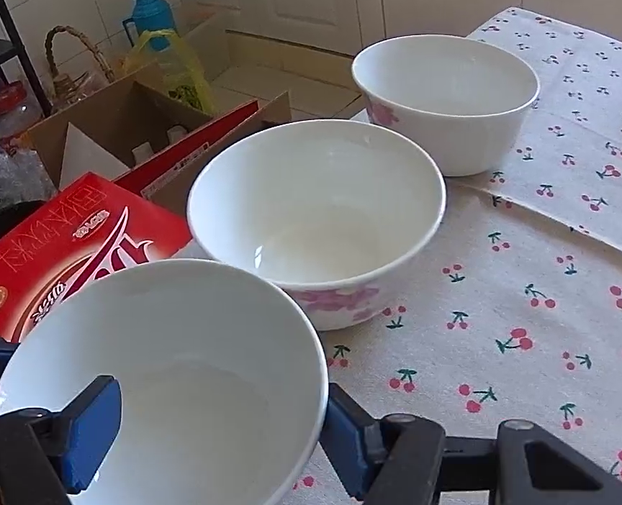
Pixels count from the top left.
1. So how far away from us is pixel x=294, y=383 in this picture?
About 0.150 m
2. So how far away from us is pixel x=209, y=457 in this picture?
About 0.156 m
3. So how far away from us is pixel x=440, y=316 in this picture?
About 0.243 m
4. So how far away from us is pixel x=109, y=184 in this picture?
About 0.598 m
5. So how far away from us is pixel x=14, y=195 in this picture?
About 0.959 m
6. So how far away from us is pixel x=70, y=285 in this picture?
About 0.484 m
